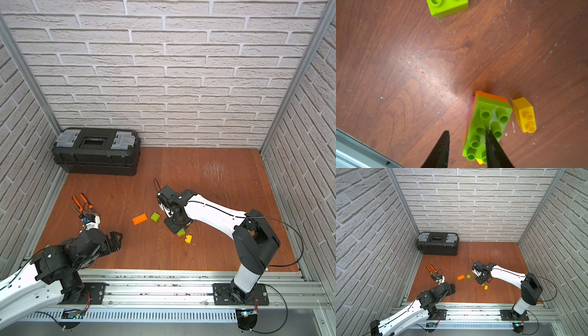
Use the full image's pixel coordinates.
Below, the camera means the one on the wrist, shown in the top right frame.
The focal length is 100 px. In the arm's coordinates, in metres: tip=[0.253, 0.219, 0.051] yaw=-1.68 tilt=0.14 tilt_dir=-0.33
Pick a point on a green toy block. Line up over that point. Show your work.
Green toy block: pixel (488, 115)
Where the gripper would land: (468, 134)
Offset right in the image ≈ 0.017 m
Offset up in the image ≈ 0.019 m
Image right, in the arm's axes = (cos(yaw), sin(yaw)) = (cos(-1.68), sin(-1.68)) = (-0.109, -0.994)
Image up, in the arm's axes = (-sin(yaw), cos(yaw)) = (0.994, -0.109)
Move = offset right · image right + offset up · image up = 0.017 · (-0.109, -0.994) + 0.019 · (0.994, -0.109) = (0.017, -0.019) m
New position = tip + move = (0.253, 0.219) + (0.017, -0.019) = (0.270, 0.200) m
Distance to move = √(0.017² + (-0.019)²) = 0.025 m
Already lined up (within 0.02 m)? 0.025 ≥ 0.02, so no
